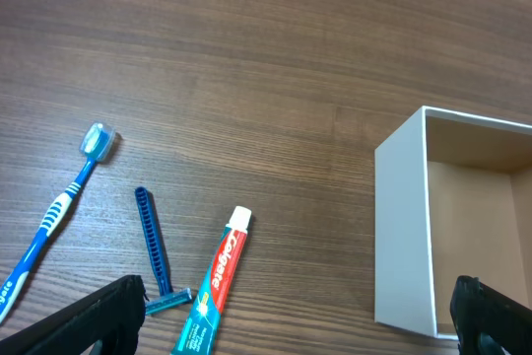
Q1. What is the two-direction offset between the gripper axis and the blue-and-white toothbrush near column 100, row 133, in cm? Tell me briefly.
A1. Shift 18.6 centimetres to the left and 2.1 centimetres down.

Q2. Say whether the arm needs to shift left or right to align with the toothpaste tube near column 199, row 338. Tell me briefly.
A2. Left, as far as I can tell.

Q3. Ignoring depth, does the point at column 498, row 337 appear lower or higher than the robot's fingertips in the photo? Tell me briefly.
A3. The point at column 498, row 337 is lower in the photo.

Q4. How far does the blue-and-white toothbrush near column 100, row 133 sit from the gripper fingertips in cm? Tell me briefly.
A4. About 28.5 centimetres.

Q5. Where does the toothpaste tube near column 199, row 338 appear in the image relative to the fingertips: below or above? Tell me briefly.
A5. In the image, the toothpaste tube near column 199, row 338 is below the fingertips.

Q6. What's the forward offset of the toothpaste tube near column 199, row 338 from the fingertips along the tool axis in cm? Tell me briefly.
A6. Roughly 11.1 centimetres ahead of the tips.

